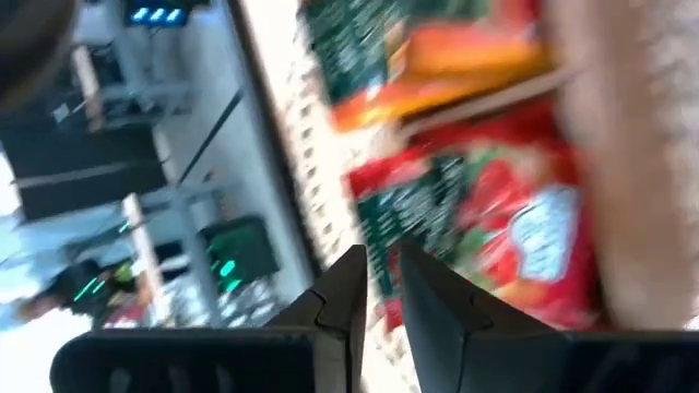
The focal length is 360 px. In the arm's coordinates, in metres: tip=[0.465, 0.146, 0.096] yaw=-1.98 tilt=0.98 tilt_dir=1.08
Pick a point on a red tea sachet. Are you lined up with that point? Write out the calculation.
Red tea sachet: at (493, 228)
Going straight down, the gripper lands at: (440, 243)
Error right in the picture: about 0.012 m
Error up in the picture: about 0.006 m
Picture right, in the arm's axes = (cos(yaw), sin(yaw)) = (cos(-1.98), sin(-1.98)) = (-0.398, -0.917)
Picture up, in the arm's axes = (-sin(yaw), cos(yaw)) = (0.917, -0.398)
Move = error right * picture right + error up * picture up = 0.012 * (-0.398, -0.917) + 0.006 * (0.917, -0.398) = (0.001, -0.013) m
New position = tip + move = (0.465, 0.146) + (0.001, -0.013) = (0.466, 0.133) m
Distance to move = sqrt(0.001^2 + (-0.013)^2) = 0.013 m
Lined up (within 0.02 m)? 0.013 < 0.02, so yes
